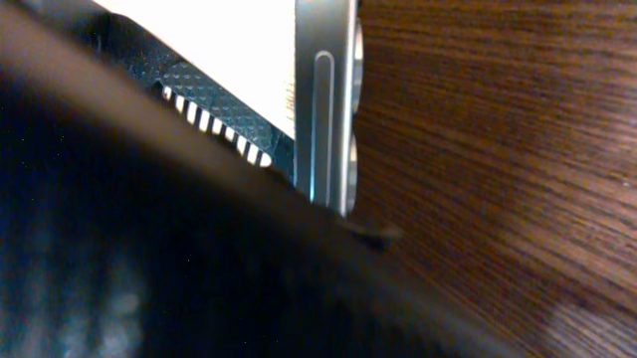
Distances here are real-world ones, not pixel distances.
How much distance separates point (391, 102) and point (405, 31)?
0.017m

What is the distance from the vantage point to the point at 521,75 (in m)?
0.059

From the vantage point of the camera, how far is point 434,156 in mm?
77

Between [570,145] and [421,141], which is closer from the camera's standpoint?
[570,145]

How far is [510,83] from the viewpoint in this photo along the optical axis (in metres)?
0.061

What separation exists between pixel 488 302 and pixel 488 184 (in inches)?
1.07

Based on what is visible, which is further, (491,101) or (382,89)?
(382,89)

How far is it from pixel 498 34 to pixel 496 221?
3.7cm

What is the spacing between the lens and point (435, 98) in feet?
0.243

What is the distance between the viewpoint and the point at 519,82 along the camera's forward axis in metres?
0.060

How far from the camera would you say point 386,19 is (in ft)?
0.267

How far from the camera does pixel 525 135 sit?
0.060 metres

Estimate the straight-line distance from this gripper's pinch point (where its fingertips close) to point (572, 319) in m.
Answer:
0.060

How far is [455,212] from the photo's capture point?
0.245ft

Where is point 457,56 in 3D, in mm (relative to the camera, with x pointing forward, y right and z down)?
(68, 30, -26)

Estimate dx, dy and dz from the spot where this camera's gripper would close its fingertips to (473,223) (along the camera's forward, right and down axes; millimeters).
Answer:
(-23, 35, -25)

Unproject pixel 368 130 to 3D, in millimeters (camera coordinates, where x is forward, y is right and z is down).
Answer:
(93, 15, -14)

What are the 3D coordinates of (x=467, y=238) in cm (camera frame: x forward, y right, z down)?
(7.4, 3.5, 1.4)

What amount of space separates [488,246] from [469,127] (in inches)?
1.02

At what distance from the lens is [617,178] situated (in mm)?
51

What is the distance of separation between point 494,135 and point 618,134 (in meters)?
0.019

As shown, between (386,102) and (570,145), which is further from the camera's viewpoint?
(386,102)
